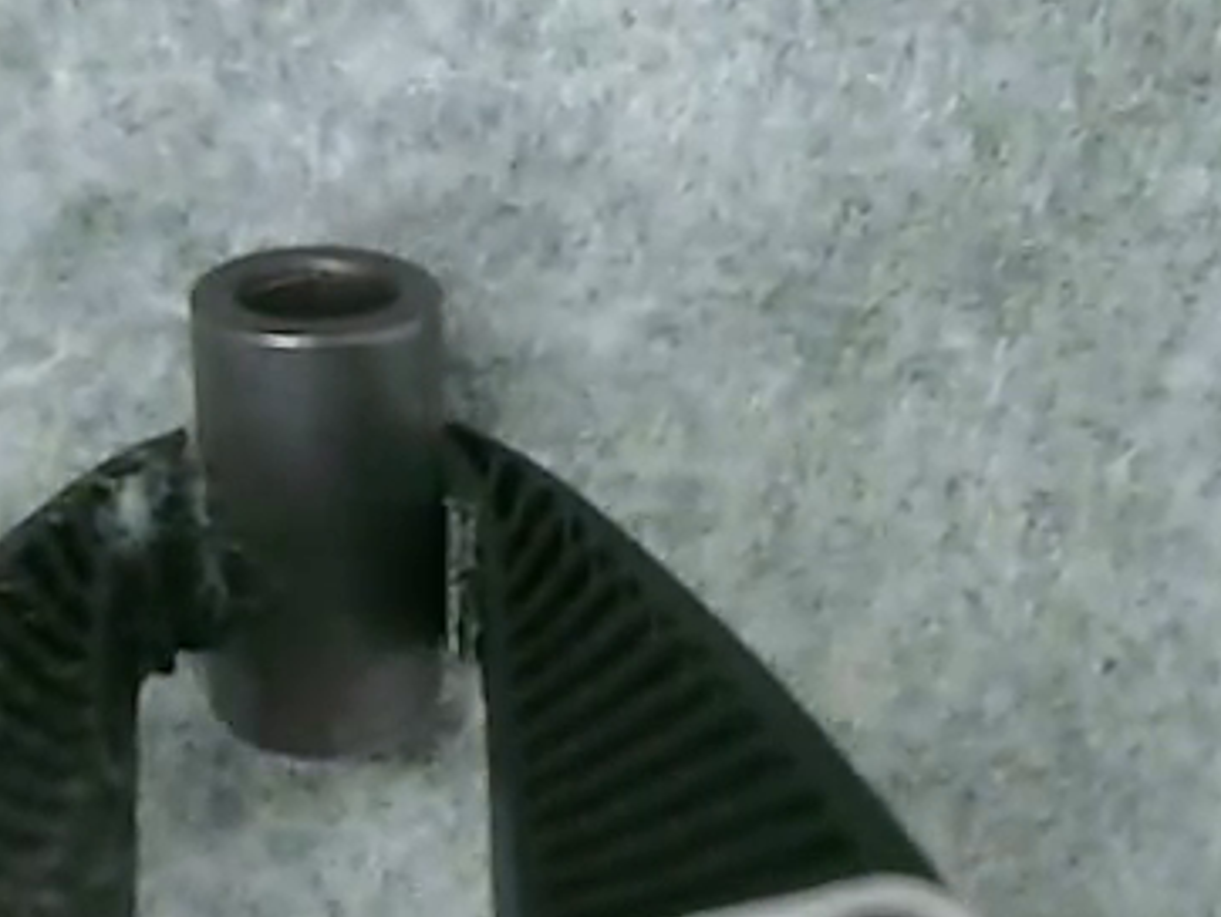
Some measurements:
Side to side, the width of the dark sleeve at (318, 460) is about 1.8 centimetres.
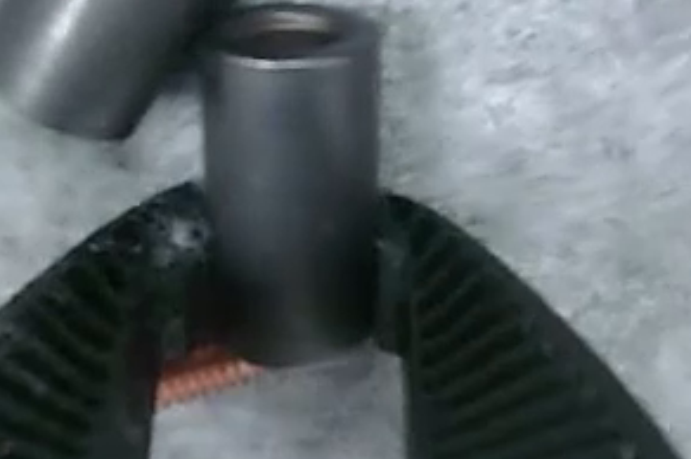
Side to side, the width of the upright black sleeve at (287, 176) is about 1.7 centimetres.
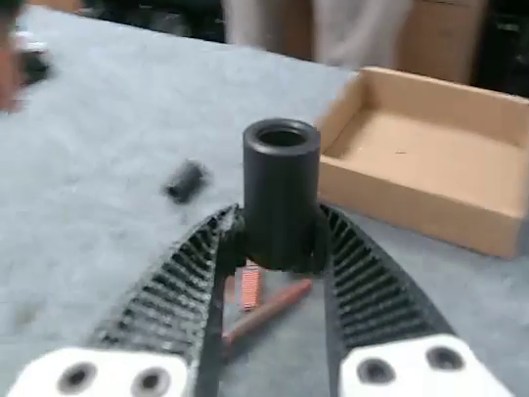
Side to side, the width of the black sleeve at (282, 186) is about 1.9 centimetres.
